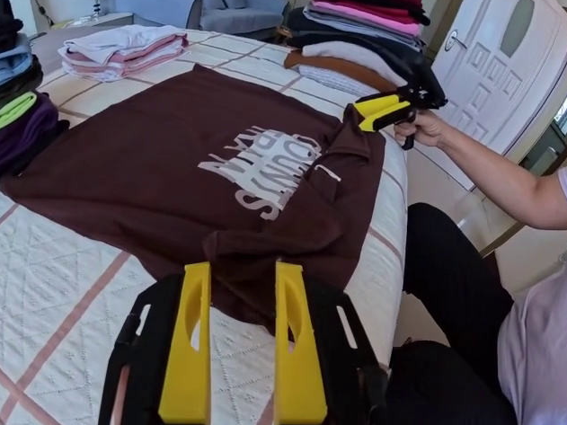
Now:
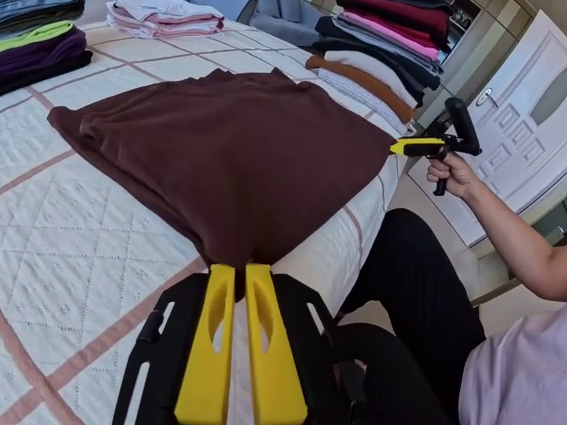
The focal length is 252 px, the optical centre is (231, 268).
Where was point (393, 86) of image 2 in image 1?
[379, 70]
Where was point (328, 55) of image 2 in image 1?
[306, 50]
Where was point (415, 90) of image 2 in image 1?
[402, 69]
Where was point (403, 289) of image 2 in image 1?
[435, 281]
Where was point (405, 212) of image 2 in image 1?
[423, 205]
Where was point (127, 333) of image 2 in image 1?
out of view
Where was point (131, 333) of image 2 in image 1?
out of view
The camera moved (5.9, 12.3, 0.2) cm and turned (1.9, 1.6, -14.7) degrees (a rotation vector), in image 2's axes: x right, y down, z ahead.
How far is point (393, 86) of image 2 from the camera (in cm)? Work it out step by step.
In image 1: (379, 70)
Lens distortion: too large to triangulate
Estimated depth ≈ 57.4 cm
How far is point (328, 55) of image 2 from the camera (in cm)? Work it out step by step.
In image 1: (306, 50)
Lens distortion: too large to triangulate
Estimated depth ≈ 62.8 cm
